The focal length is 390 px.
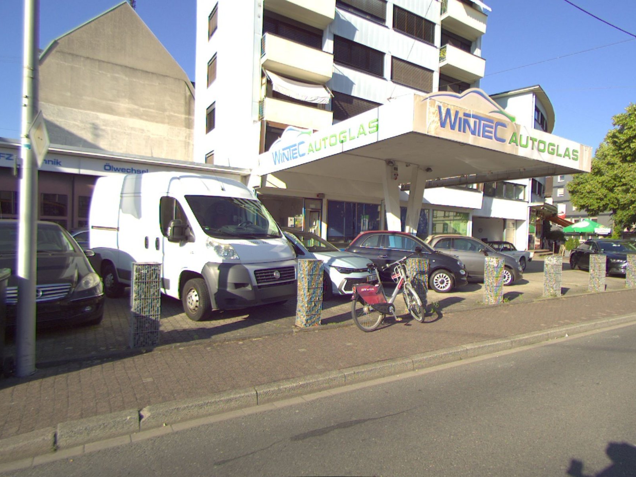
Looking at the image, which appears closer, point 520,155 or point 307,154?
point 520,155

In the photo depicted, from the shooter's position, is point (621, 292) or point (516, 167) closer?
point (621, 292)

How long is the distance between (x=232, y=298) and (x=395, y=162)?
34.3 ft

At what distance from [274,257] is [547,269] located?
7.16 meters

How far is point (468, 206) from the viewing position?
25.0 m

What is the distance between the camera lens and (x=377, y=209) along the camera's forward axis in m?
21.2

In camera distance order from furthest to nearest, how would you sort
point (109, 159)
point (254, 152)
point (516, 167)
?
point (254, 152), point (109, 159), point (516, 167)

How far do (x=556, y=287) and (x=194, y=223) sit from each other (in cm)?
894

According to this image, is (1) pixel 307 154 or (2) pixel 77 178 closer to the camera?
(1) pixel 307 154

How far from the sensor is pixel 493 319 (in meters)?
6.79

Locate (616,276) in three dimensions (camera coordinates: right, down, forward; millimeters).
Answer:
(11218, 1355, 14173)

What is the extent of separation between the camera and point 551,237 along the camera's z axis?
40.4m

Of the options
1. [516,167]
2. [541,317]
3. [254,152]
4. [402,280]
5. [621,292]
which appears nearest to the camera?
[402,280]

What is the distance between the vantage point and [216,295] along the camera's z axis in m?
6.02

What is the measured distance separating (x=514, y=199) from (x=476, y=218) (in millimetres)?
3646

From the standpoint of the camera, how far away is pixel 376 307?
20.4 ft

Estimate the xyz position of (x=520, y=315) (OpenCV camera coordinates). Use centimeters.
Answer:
(374, 137, 705)

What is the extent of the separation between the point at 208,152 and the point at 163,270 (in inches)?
699

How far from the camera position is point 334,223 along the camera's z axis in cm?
1981

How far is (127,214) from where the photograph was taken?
24.8 ft

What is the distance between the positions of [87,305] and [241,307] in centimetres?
234

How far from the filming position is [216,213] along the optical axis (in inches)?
323

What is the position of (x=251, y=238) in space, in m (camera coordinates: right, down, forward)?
(-1.14, 0.00, 6.75)
